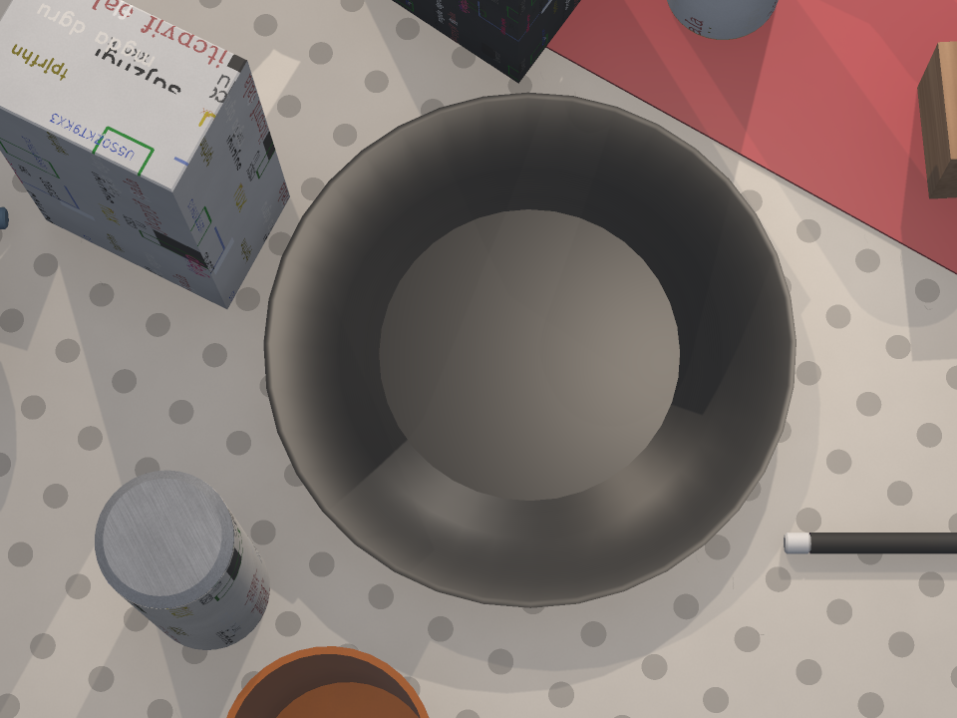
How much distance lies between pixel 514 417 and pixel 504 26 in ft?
0.56

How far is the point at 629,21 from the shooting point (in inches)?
40.99

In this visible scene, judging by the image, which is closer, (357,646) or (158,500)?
(158,500)

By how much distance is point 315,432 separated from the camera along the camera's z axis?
0.98 metres

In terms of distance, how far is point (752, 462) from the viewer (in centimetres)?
97.0

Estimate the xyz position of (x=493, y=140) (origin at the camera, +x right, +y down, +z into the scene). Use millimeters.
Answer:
(7, -98, 1014)

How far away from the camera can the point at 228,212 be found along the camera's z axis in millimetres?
940

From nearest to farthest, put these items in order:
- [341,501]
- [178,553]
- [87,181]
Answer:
1. [178,553]
2. [87,181]
3. [341,501]

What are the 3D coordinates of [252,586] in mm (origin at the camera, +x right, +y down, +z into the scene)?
(-92, 93, 922)

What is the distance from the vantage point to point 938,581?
0.98m

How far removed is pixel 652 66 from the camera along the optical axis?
3.397 ft

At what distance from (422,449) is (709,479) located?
0.13 m

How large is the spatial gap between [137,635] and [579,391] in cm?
22.0

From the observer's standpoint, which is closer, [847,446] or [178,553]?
[178,553]

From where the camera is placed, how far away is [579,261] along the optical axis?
3.316 ft

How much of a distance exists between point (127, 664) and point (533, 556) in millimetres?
182

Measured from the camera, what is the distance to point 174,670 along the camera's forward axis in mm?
973
